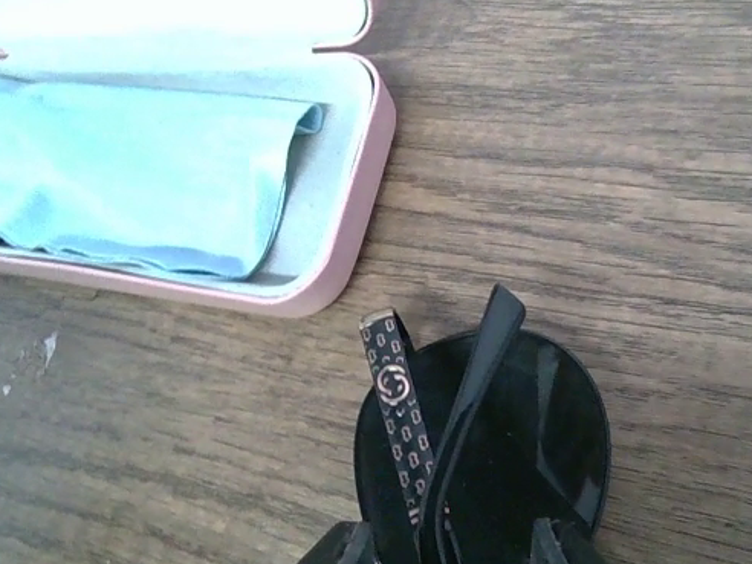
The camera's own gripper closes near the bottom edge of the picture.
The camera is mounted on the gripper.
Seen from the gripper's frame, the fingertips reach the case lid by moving 12.3 cm to the left, 8.4 cm up and 13.5 cm forward.
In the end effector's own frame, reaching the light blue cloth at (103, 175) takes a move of 10.2 cm to the left, 4.3 cm up and 10.4 cm forward.
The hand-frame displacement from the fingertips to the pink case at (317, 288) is 3.1 cm to the left, 2.5 cm up and 5.6 cm forward.
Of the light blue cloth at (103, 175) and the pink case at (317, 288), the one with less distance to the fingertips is the pink case.
